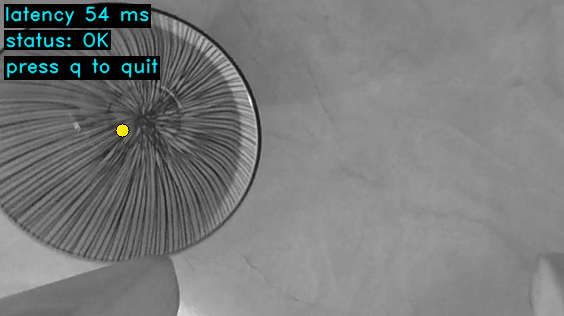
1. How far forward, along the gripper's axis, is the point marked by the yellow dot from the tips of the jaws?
133 mm
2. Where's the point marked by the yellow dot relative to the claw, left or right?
left
